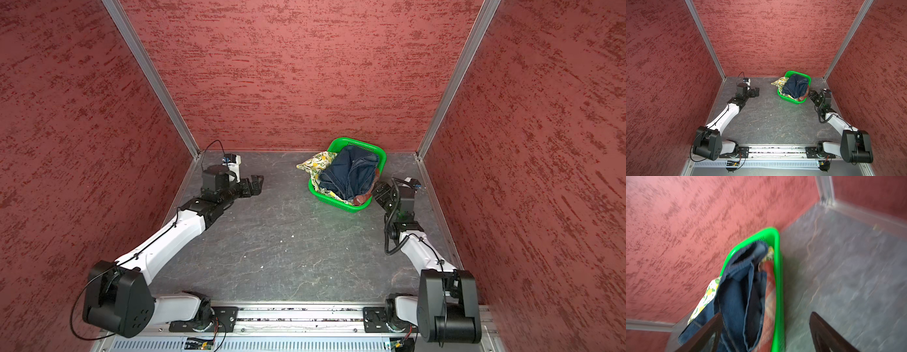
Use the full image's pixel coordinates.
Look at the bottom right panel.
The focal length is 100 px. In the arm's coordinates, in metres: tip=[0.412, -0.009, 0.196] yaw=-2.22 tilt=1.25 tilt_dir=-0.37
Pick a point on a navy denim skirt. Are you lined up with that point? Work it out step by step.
Navy denim skirt: at (735, 295)
Where the gripper would land if lowered straight down: (819, 333)
Offset right in the image ≈ -0.120 m
Offset up in the image ≈ 0.067 m
Image right, in the arm's axes = (cos(yaw), sin(yaw)) = (cos(-2.22), sin(-2.22)) = (-0.605, -0.797)
Image up, in the arm's axes = (-sin(yaw), cos(yaw)) = (0.797, -0.605)
Move = offset right × image right + offset up × image up = -0.120 × (-0.605, -0.797) + 0.067 × (0.797, -0.605) = (0.126, 0.055) m
Goal = tip + move = (0.412, -0.009) + (0.126, 0.055) = (0.538, 0.046) m
Distance to move = √(0.126² + 0.055²) = 0.137 m
Lined up (within 0.02 m)? 0.137 ≥ 0.02, so no
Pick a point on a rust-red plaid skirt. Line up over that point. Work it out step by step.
Rust-red plaid skirt: at (769, 297)
Where the gripper would land if lowered straight down: (819, 333)
Offset right in the image ≈ -0.035 m
Offset up in the image ≈ 0.043 m
Image right, in the arm's axes = (cos(yaw), sin(yaw)) = (cos(-2.22), sin(-2.22)) = (-0.605, -0.797)
Image up, in the arm's axes = (-sin(yaw), cos(yaw)) = (0.797, -0.605)
Move = offset right × image right + offset up × image up = -0.035 × (-0.605, -0.797) + 0.043 × (0.797, -0.605) = (0.055, 0.002) m
Goal = tip + move = (0.412, -0.009) + (0.055, 0.002) = (0.467, -0.007) m
Distance to move = √(0.055² + 0.002²) = 0.055 m
Lined up to begin with (within 0.02 m)? 0.055 ≥ 0.02, so no
